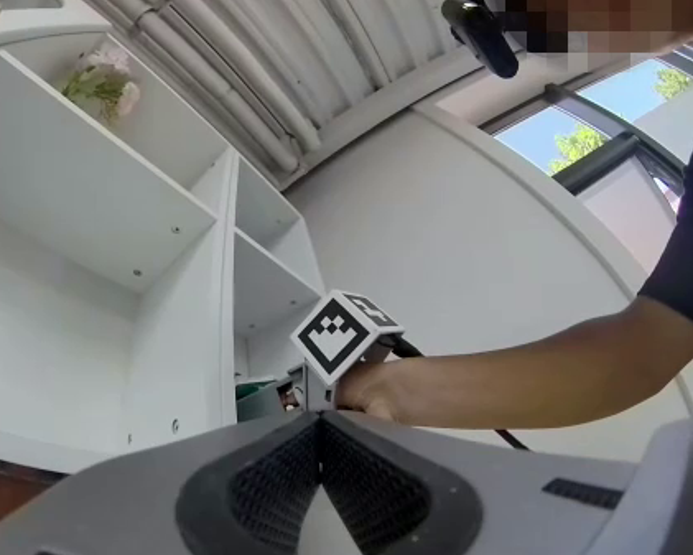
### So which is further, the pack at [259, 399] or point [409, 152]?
point [409, 152]

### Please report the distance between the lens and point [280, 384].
22.7 centimetres

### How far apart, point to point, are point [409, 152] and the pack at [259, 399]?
139.7 centimetres

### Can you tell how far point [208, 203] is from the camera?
41.0 centimetres

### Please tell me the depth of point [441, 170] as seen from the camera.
110.5 centimetres

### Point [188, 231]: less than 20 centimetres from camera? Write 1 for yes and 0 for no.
0

